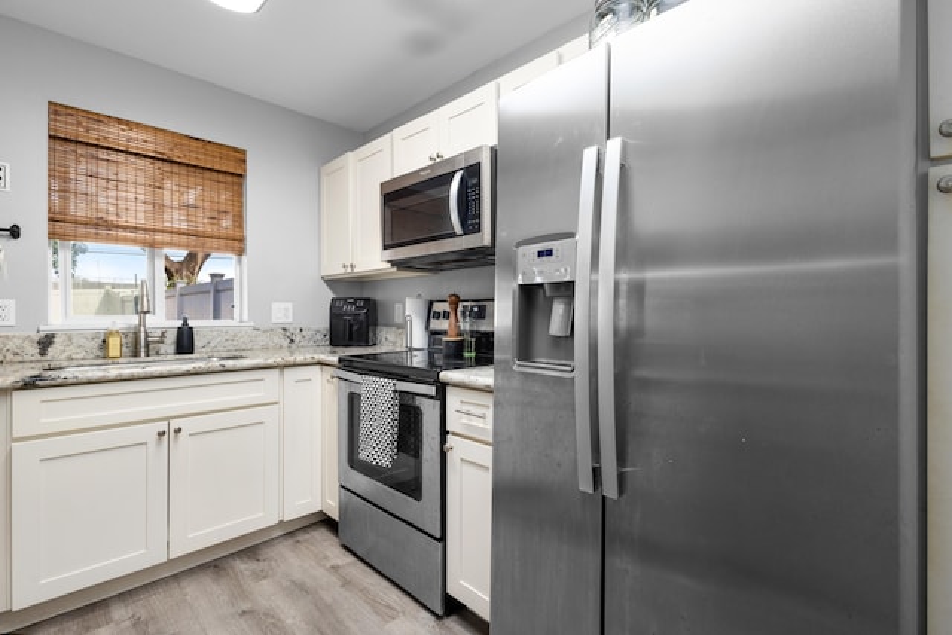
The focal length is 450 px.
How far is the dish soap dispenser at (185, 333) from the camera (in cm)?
240.4
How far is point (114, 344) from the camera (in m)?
2.180
